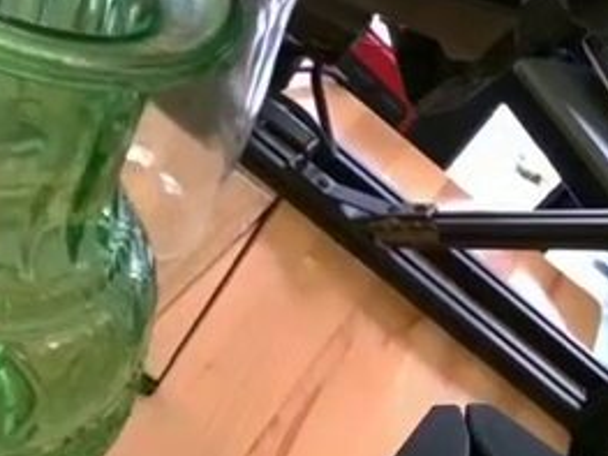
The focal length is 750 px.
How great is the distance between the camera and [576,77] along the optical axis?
2.626ft

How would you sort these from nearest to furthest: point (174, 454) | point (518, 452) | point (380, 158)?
point (518, 452), point (174, 454), point (380, 158)

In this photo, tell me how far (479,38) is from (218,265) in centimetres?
35.1

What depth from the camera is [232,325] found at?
17.58 inches

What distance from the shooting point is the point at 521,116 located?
2.605ft

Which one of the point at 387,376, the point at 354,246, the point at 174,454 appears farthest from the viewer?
the point at 354,246

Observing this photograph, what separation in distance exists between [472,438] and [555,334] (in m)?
0.512

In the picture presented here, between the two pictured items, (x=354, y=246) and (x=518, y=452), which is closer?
(x=518, y=452)

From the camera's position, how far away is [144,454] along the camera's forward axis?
14.35 inches

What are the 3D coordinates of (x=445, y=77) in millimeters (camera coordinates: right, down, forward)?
(39, -41, 207)

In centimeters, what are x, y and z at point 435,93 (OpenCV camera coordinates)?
(3.7, -3.7, 21.2)

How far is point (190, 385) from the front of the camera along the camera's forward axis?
40.5 cm

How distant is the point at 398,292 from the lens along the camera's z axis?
1.772 ft

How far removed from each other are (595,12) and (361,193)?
0.442 metres

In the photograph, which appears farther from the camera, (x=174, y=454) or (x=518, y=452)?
(x=174, y=454)

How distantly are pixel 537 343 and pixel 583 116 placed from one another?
0.975 ft

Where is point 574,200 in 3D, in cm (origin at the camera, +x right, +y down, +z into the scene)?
(28.0, -2.9, 75.5)

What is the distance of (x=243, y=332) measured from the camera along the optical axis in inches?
17.61

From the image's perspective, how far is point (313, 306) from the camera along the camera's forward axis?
1.605 ft

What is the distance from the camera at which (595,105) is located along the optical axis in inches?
30.57

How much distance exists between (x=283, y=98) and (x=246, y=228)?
0.358 ft

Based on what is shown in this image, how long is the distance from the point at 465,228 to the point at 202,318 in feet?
0.606

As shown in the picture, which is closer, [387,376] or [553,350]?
[387,376]
